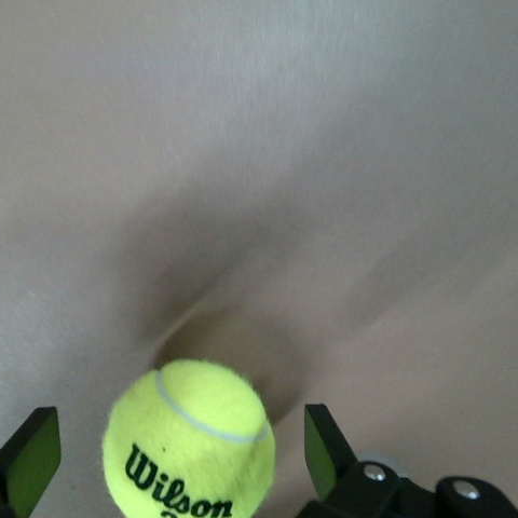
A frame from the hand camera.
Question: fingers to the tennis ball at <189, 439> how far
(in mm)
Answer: 17 millimetres

